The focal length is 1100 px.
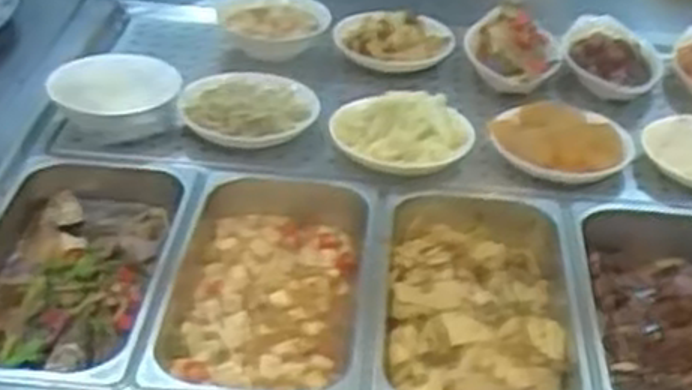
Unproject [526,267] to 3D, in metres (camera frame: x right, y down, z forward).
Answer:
(0.174, 0.070, 1.060)

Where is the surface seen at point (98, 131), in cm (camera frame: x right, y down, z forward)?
(-24.9, -6.4, 111.0)

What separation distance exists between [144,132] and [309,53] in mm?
267

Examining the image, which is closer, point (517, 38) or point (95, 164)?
point (95, 164)

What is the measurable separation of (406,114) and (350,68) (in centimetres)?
21.3

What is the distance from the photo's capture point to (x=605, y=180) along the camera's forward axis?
1.106 m

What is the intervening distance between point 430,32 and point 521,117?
21.9 cm

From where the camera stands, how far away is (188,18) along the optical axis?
1.373 metres

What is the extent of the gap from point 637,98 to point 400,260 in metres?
0.438

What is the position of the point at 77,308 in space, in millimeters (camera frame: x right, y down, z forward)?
(-225, 95, 921)

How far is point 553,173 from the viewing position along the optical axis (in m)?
1.117

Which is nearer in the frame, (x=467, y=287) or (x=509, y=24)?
(x=467, y=287)

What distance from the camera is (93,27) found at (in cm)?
136.8

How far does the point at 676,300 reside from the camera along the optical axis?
102.1 centimetres

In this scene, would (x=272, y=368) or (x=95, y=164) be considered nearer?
(x=272, y=368)

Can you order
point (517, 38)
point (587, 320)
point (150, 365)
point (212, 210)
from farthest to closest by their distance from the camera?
point (517, 38), point (212, 210), point (587, 320), point (150, 365)

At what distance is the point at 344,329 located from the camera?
944 mm

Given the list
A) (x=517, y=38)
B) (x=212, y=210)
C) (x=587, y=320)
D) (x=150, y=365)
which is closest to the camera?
(x=150, y=365)

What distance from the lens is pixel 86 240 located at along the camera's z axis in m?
1.029

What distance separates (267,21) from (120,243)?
406 mm

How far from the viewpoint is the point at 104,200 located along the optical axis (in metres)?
1.083

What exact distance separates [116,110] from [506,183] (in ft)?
1.307

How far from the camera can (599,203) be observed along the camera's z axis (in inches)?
42.96
